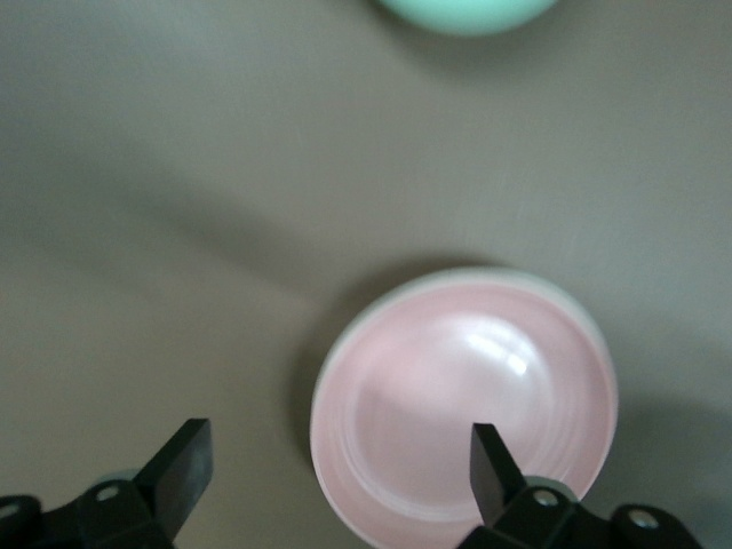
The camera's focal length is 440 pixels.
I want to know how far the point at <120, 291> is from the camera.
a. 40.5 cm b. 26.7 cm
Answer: b.
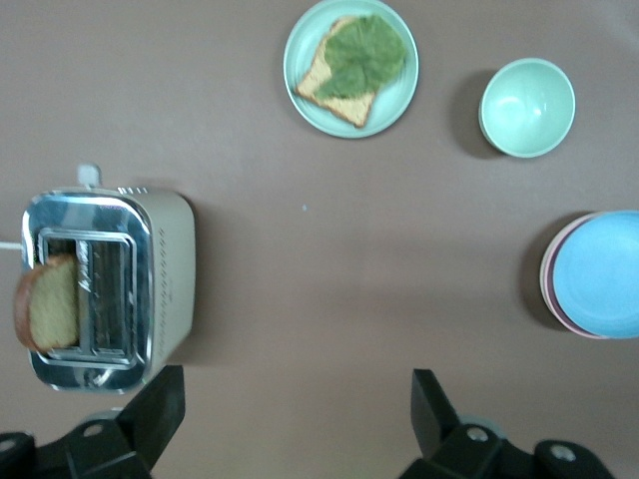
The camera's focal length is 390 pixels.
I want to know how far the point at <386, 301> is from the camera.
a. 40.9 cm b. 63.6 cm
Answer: b.
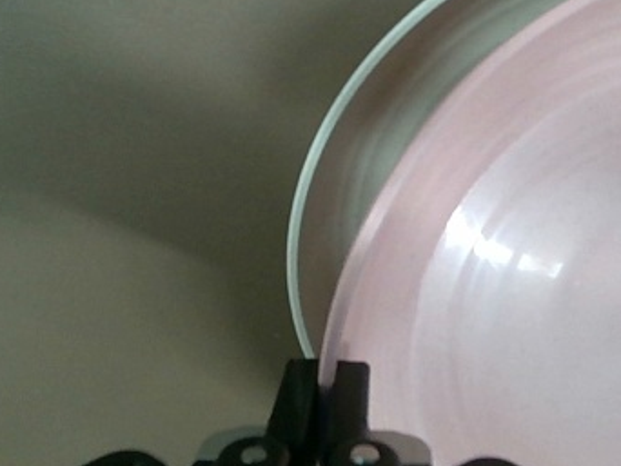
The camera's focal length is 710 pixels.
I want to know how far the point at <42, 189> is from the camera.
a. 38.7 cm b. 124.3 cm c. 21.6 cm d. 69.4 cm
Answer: c.
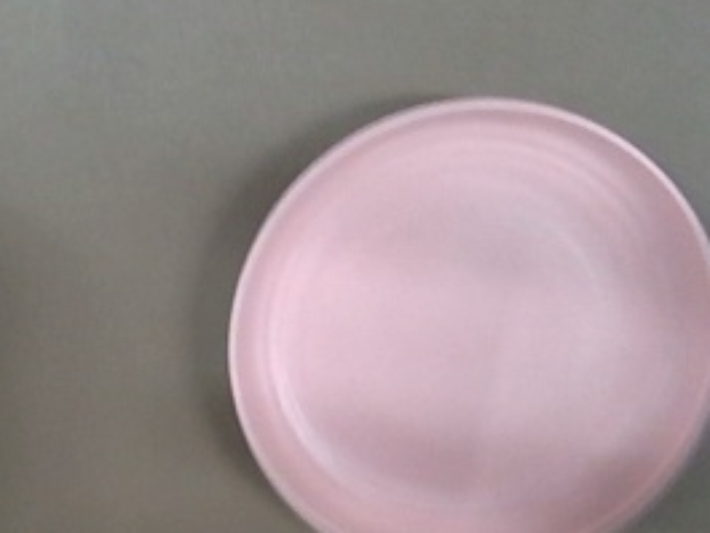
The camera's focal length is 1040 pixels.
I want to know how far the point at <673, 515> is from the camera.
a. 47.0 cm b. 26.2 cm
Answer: a.
